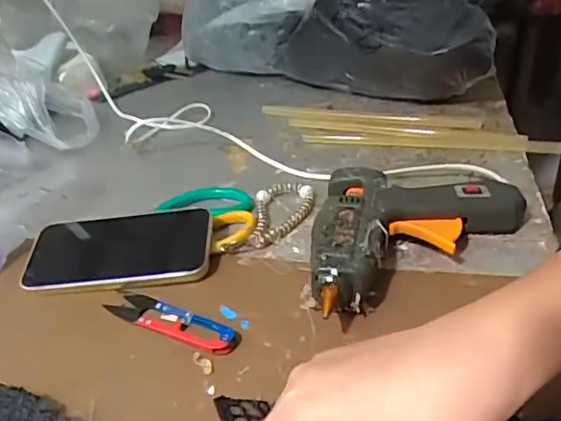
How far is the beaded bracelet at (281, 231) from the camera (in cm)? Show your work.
Edge pixels: (254, 210), (312, 210)
Real span ≈ 5.4 cm
Span in pixels = 312 − 254 = 58 px
Focal length ≈ 530 px
Depth = focal length × real span / span in pixels = 530 × 5.4 / 58 = 49.3 cm
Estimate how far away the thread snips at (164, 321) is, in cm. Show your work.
Edge pixels: (103, 305), (231, 351)
Real span ≈ 10.0 cm
Span in pixels = √((231 − 103)² + (351 − 305)²) = 136 px
Depth = focal length × real span / span in pixels = 530 × 10.0 / 136 = 39.0 cm
